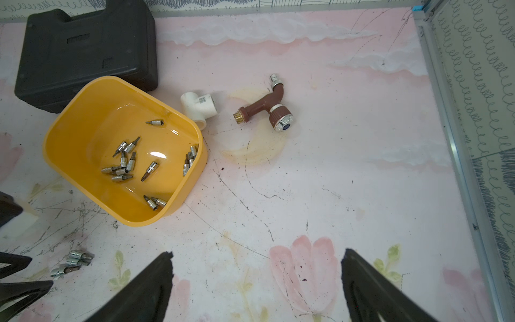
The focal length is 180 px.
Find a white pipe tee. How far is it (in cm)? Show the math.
Pixel: (199, 108)
Endpoints: (185, 92), (210, 117)
Span in pixels = sqrt((210 - 185)**2 + (117 - 92)**2) = 35 px
Physical span ~ 6.1 cm
Depth = focal length * physical span / span in pixels = 180 * 6.1 / 35 = 31.4 cm
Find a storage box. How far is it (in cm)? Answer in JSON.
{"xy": [83, 112], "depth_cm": 31.7}
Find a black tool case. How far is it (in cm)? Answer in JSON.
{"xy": [83, 50], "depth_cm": 32.8}
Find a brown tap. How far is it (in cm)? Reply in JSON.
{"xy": [267, 108], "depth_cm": 32.6}
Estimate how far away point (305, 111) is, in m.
0.342
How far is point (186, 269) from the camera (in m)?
0.284
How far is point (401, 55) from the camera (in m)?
0.362
